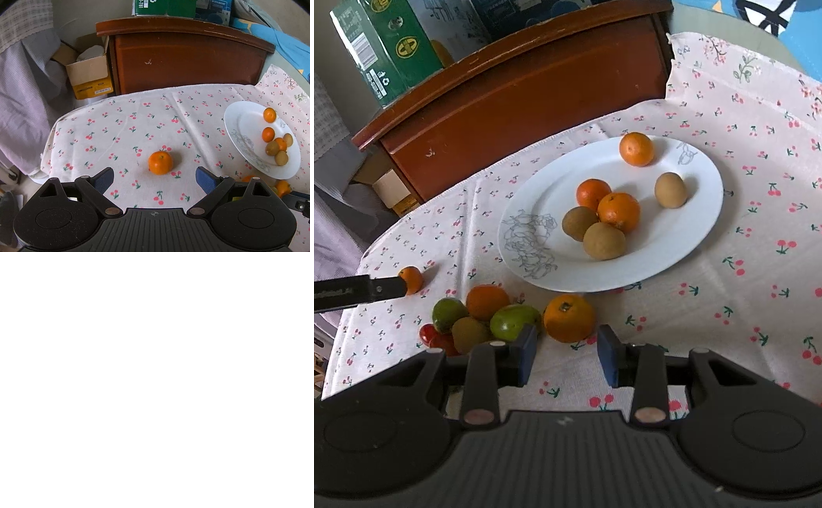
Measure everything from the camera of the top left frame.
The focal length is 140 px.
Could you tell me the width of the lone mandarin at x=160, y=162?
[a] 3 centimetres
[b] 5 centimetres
a
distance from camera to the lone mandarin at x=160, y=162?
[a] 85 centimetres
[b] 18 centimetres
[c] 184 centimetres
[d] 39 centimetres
b
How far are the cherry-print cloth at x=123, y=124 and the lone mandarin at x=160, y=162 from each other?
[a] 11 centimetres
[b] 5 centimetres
a
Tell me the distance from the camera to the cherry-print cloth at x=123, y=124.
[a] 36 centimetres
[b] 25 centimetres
b
